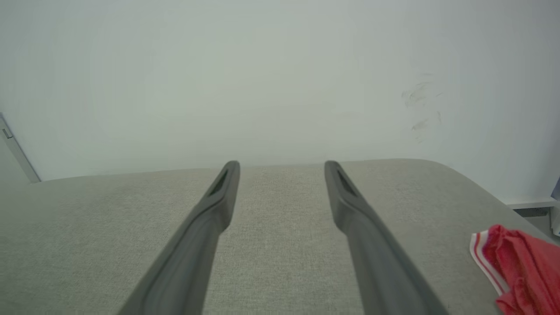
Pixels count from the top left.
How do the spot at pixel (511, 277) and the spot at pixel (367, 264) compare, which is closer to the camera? spot at pixel (367, 264)
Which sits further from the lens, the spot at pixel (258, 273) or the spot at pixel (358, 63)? spot at pixel (358, 63)
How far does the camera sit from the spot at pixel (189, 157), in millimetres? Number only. 725
